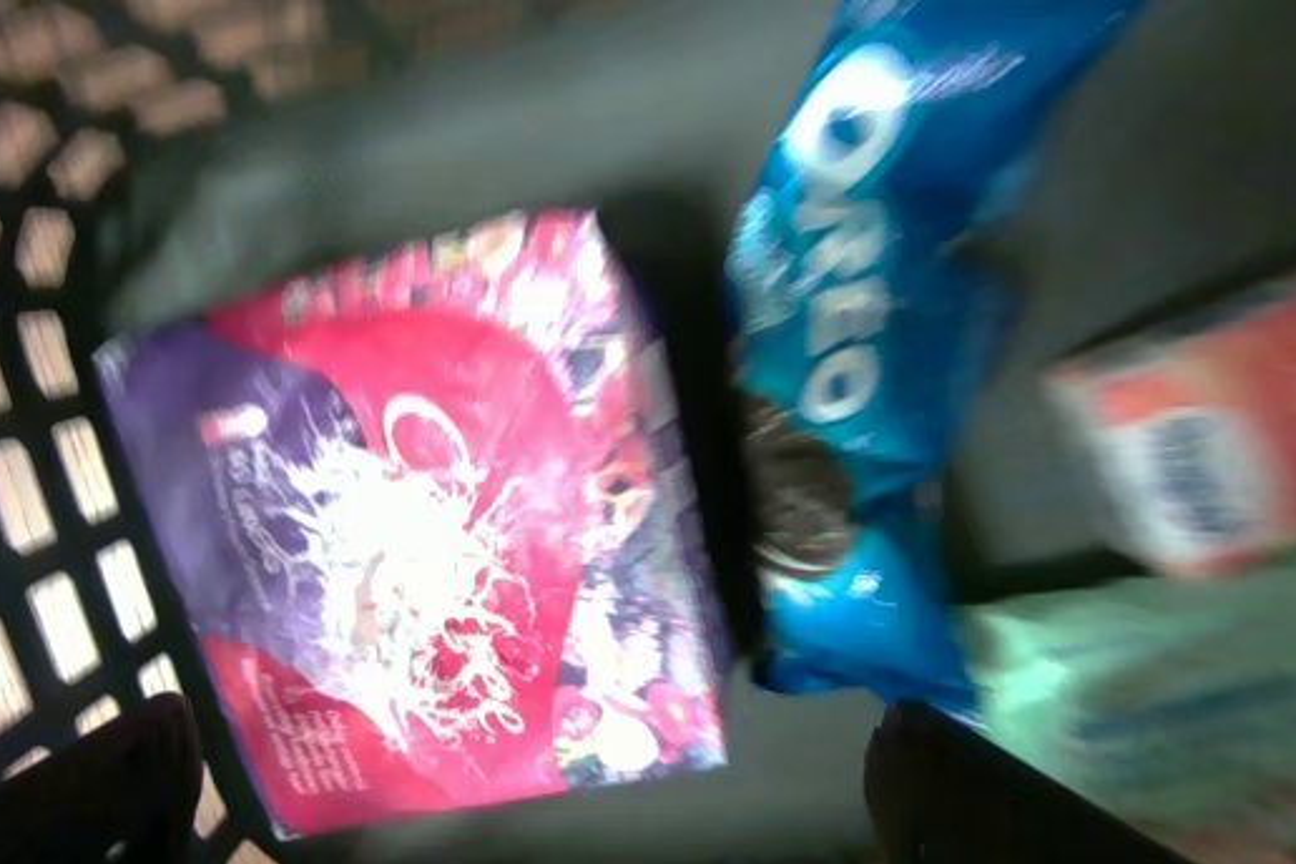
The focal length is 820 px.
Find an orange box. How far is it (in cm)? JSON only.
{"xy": [1201, 453], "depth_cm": 17.6}
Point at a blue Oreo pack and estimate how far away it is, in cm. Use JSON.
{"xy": [862, 330], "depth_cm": 17.6}
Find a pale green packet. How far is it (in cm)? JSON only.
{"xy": [1126, 704], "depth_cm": 18.8}
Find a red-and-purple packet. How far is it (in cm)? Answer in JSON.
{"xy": [435, 513], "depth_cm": 16.8}
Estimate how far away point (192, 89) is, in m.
0.180
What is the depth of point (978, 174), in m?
0.172
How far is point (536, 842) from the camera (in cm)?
24.7
